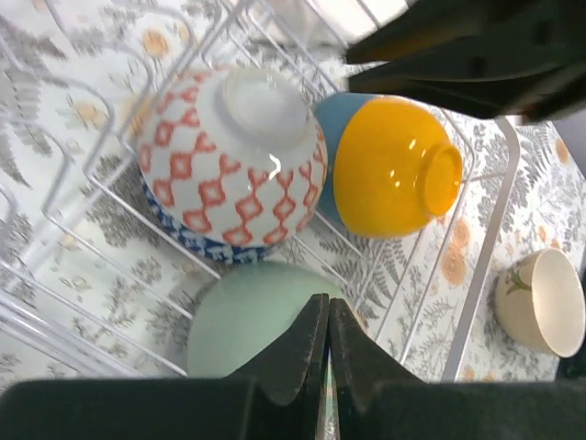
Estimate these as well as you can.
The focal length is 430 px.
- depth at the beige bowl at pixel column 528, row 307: 0.435 meters
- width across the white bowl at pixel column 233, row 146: 0.101 meters
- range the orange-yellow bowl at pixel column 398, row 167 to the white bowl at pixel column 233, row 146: 0.120 meters
